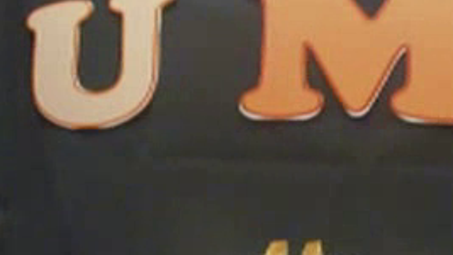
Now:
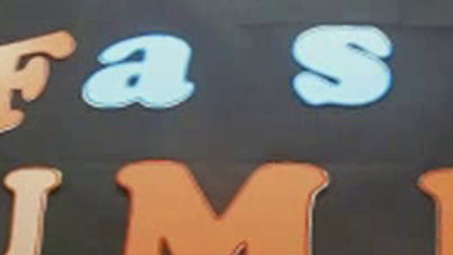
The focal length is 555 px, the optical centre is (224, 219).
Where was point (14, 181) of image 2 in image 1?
[120, 2]
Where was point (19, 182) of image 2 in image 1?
[126, 3]
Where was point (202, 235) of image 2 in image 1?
[354, 39]
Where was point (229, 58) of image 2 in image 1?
out of view
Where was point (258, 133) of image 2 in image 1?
out of view
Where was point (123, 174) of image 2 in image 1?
out of view
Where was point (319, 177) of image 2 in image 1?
out of view
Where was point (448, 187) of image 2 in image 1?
out of view
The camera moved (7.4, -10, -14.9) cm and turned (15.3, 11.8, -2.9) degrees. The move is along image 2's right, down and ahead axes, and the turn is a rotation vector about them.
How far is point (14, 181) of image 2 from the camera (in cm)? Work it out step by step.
Same point in image 1: (120, 2)
Lens distortion: too large to triangulate
Depth by eye ~ 107.9 cm
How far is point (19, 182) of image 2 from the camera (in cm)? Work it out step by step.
Same point in image 1: (126, 3)
Lens distortion: too large to triangulate
Depth by eye ~ 107.7 cm
